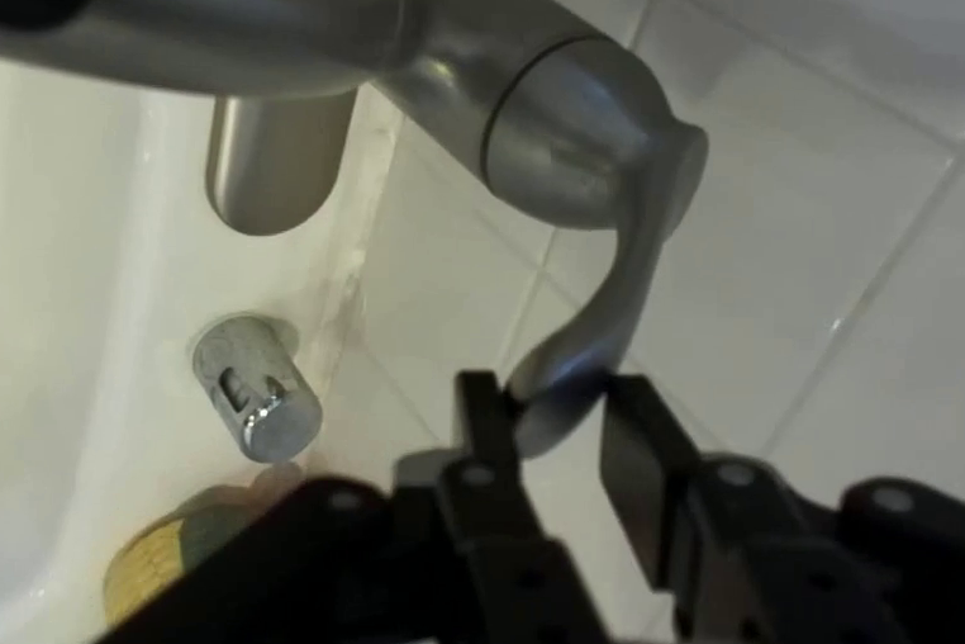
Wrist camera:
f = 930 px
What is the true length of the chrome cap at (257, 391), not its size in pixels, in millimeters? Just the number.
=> 76
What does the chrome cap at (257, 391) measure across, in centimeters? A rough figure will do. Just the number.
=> 4
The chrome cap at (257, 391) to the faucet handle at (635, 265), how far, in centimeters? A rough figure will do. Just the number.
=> 26
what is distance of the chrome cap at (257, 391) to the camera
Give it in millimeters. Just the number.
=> 427
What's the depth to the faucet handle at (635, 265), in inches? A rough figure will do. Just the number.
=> 8
